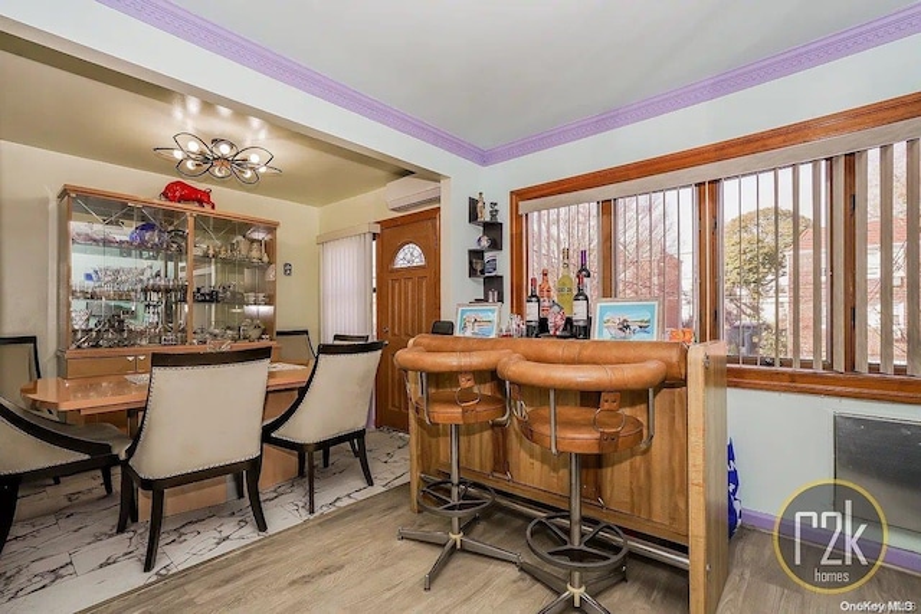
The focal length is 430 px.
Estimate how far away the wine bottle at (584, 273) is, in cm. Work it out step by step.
Edges: (584, 249), (582, 296)
Real size ≈ 23.7 cm
Apparent size = √((584 - 582)² + (296 - 249)²) = 47 px
Depth = focal length × real size / apparent size = 430 × 23.7 / 47 = 216.8 cm
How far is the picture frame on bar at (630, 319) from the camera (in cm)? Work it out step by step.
Edges: (593, 319), (659, 321)
Real size ≈ 30.5 cm
Apparent size = √((659 - 593)² + (321 - 319)²) = 66 px
Depth = focal length × real size / apparent size = 430 × 30.5 / 66 = 198.7 cm
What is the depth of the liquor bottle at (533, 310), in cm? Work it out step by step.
Edges: (533, 276), (532, 337)
Real size ≈ 34.1 cm
Apparent size = √((533 - 532)² + (337 - 276)²) = 61 px
Depth = focal length × real size / apparent size = 430 × 34.1 / 61 = 240.4 cm
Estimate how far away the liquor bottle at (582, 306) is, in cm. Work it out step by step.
Edges: (581, 273), (580, 338)
Real size ≈ 33.0 cm
Apparent size = √((581 - 580)² + (338 - 273)²) = 65 px
Depth = focal length × real size / apparent size = 430 × 33.0 / 65 = 218.3 cm
